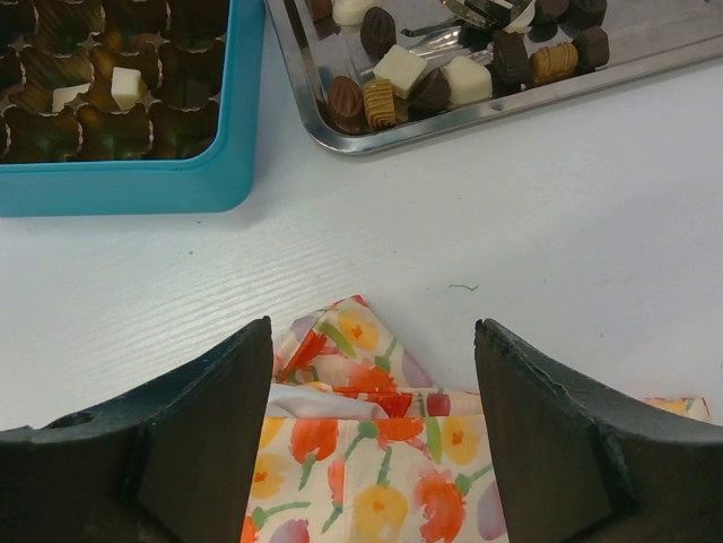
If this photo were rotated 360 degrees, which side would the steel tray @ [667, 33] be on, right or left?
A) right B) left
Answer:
A)
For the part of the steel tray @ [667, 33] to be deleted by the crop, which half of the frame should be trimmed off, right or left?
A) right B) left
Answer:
A)
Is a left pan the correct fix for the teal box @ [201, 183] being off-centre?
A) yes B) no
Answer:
A)
